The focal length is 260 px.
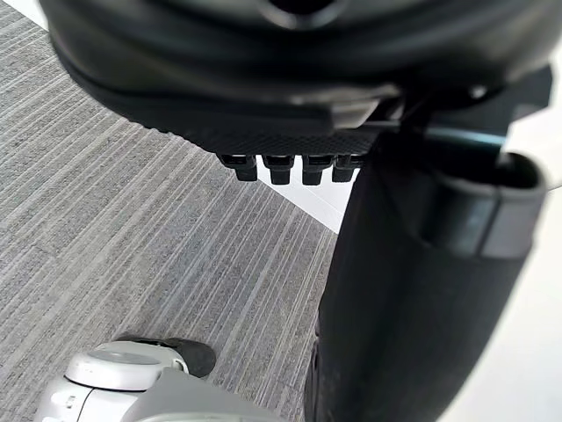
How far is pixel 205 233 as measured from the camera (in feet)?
2.09

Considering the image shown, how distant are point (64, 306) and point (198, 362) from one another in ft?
0.88

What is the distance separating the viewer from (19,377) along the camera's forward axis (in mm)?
418

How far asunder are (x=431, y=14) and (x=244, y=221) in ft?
2.20

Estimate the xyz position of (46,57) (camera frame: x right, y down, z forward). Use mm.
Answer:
(-578, -389, 601)

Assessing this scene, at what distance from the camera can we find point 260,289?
65.3 cm

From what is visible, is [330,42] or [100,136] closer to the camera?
[330,42]

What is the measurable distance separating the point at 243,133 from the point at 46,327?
0.61 metres

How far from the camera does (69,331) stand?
18.51 inches

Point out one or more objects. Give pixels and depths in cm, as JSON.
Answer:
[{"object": "grey striped floor", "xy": [131, 219], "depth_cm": 57.5}]

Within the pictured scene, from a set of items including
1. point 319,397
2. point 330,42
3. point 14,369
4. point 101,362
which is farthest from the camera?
point 14,369

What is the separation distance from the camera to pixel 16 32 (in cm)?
58.3

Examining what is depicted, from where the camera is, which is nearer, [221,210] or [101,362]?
[101,362]

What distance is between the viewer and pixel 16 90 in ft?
1.80

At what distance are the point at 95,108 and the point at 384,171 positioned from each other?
2.584ft

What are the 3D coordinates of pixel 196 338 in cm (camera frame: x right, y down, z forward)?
(-20.5, 24.5, 55.7)

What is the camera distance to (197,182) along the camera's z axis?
0.67m

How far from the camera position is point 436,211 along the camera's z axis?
0.138ft
